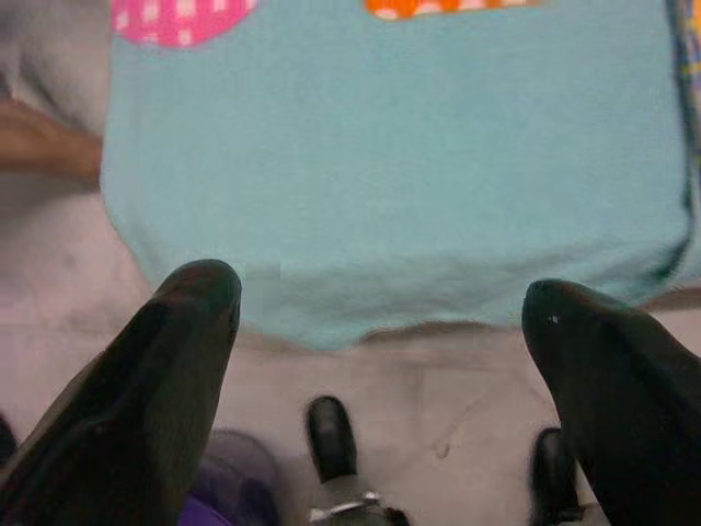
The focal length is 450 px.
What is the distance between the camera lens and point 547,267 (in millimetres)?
247

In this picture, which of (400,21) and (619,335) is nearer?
(619,335)

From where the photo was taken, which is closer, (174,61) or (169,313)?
(169,313)

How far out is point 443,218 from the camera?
9.75 inches

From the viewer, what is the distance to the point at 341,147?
10.05 inches

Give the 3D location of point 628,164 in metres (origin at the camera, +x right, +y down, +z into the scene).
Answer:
(0.147, -0.054, 0.245)

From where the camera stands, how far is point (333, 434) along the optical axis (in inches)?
25.13

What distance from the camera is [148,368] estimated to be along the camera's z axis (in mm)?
62

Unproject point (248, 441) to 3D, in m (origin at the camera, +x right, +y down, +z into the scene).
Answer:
(-0.164, 0.264, 0.663)

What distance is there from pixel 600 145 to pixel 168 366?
25.5cm

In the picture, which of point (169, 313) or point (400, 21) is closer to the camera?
point (169, 313)

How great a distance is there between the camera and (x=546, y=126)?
248mm

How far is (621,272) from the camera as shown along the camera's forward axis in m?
0.250

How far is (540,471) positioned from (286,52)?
2.035 ft

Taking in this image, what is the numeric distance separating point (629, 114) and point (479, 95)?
8.2 cm

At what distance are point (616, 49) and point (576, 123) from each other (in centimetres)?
4.7

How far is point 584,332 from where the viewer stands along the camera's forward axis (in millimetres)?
76

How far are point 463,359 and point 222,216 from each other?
494 millimetres

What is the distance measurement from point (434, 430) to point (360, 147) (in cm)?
52.7

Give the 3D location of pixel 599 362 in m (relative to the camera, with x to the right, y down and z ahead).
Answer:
(0.041, 0.017, 0.075)

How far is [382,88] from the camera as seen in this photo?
10.14 inches
